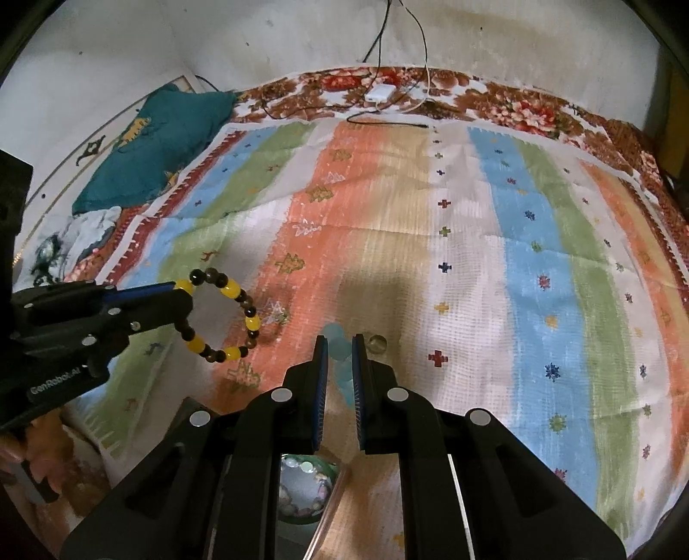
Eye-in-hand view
(1) Next, the distance between point 200,385 and point 395,142. I need it in m.
Solution: 0.546 m
(2) Looking at this photo, what's the depth of point 478,427? I need it in m.
Solution: 0.060 m
(3) Am I right that point 234,264 is closer to the camera than point 208,129, or not?
Solution: Yep
(4) Looking from the camera, how much further away is point 395,142 than point 130,285? I need it in m.
Solution: 0.139 m
(5) Depth difference? point 325,99 vs. point 200,385. I need it in m.
Solution: 0.446 m
(6) Please compute the straight-line distance between point 325,99 and point 208,129. I need it in m.
Solution: 0.381 m
